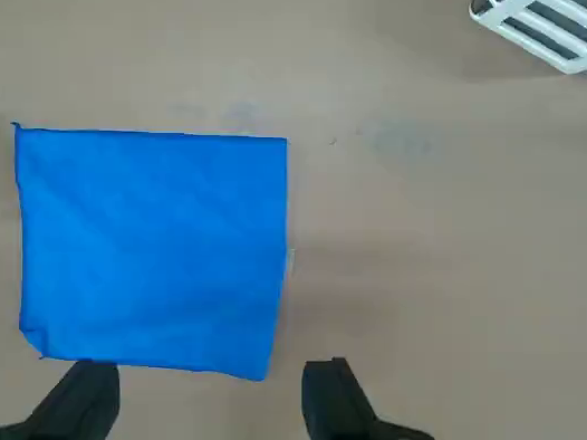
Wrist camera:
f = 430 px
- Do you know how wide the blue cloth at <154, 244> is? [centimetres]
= 38.4
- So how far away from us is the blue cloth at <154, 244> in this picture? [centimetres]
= 61.6
